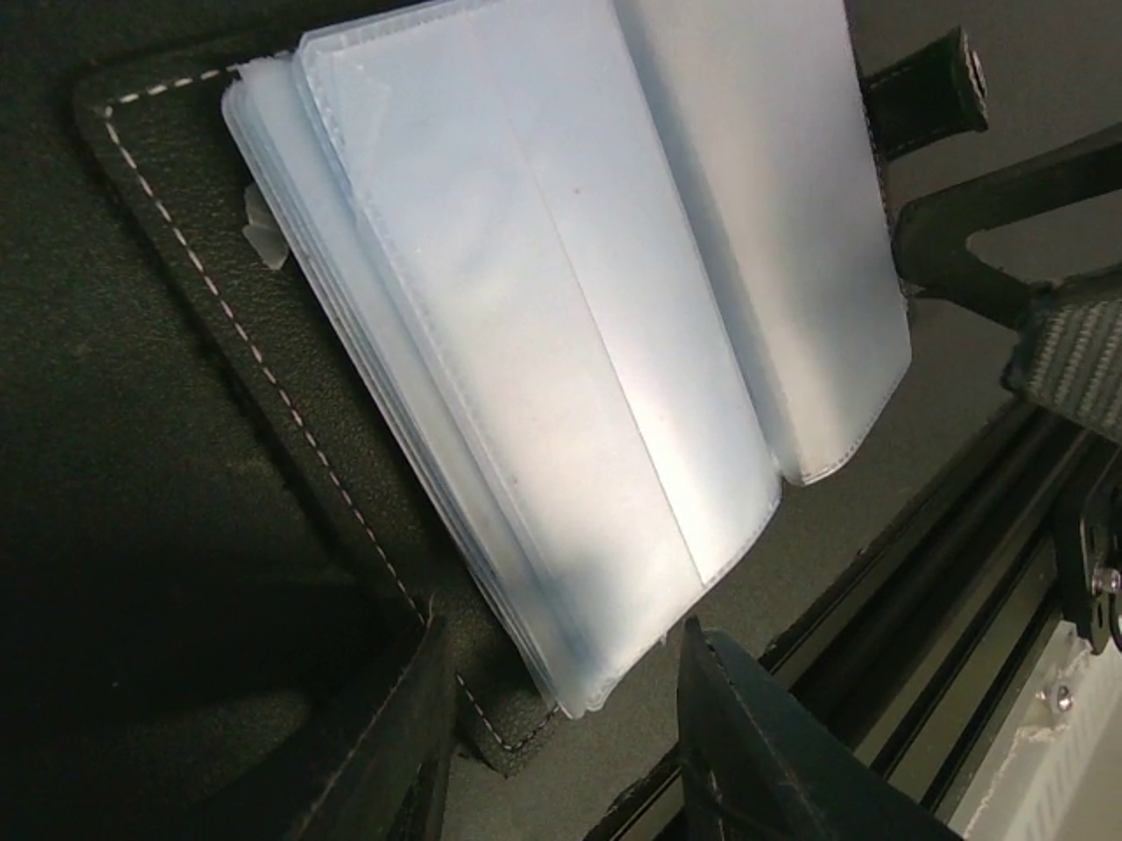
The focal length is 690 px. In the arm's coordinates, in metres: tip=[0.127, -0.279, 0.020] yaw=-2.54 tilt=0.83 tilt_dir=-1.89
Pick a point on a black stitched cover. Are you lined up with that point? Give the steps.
Black stitched cover: pixel (211, 298)
Spot straight below the gripper: (563, 663)
Gap right in the picture ≈ -0.043 m
Gap up in the picture ≈ 0.048 m
Picture right, in the arm's axes = (cos(yaw), sin(yaw)) = (cos(-2.54), sin(-2.54)) = (-0.824, -0.566)
Picture up, in the arm's axes = (-sin(yaw), cos(yaw)) = (0.566, -0.824)
Move = gap right × picture right + gap up × picture up = -0.043 × (-0.824, -0.566) + 0.048 × (0.566, -0.824) = (0.063, -0.015) m
Goal = tip + move = (0.127, -0.279) + (0.063, -0.015) = (0.190, -0.294) m
Distance to move = √(0.063² + (-0.015)²) = 0.065 m
Lined up (within 0.02 m)? 0.065 ≥ 0.02, so no
